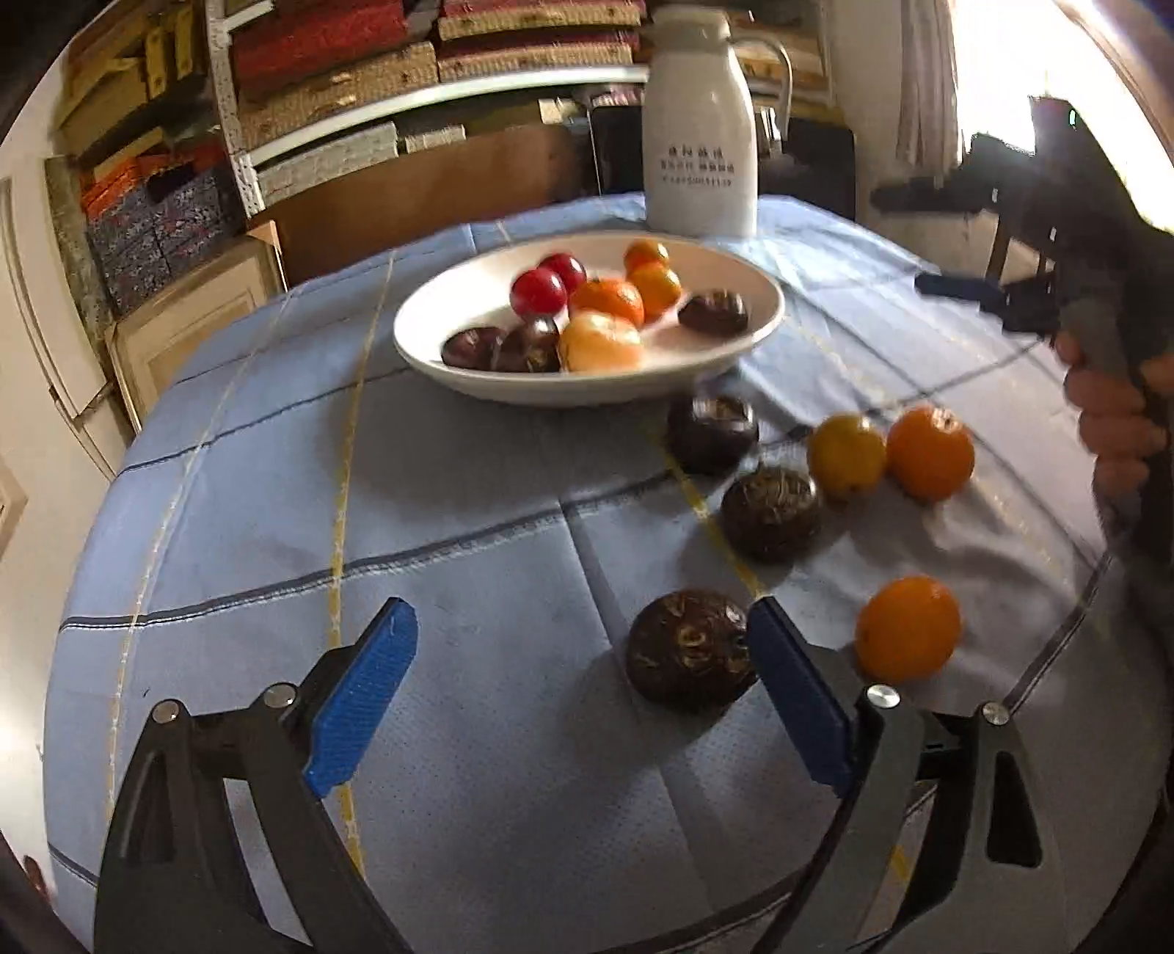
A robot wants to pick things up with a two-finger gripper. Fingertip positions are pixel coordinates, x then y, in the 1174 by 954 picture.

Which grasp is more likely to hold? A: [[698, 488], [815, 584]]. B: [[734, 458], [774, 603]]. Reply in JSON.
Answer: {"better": "A", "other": "blocked"}

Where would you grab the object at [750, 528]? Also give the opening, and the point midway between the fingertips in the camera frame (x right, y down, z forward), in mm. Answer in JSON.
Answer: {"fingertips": [[696, 495], [838, 545]], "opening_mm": 62, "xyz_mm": [74, 14, 167]}

